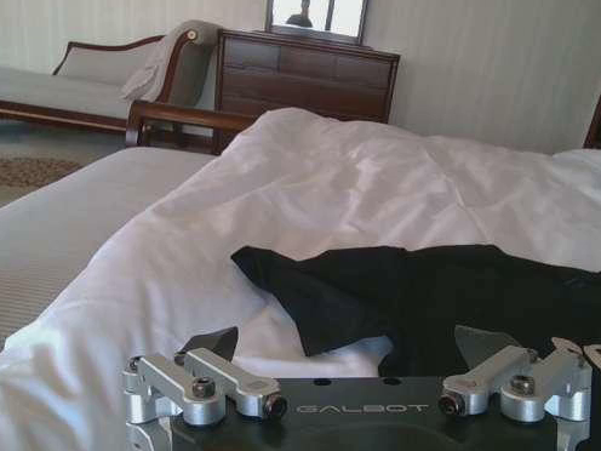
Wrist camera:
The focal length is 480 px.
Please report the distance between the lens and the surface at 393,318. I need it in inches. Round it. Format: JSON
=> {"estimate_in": 17}
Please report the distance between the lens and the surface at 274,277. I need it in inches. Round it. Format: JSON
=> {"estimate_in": 18}
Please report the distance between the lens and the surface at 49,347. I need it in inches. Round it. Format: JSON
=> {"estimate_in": 13}
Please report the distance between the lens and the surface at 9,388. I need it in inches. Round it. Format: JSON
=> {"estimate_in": 11}
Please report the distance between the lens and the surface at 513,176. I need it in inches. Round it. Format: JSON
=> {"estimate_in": 45}
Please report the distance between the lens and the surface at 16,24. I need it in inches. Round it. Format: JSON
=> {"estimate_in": 140}
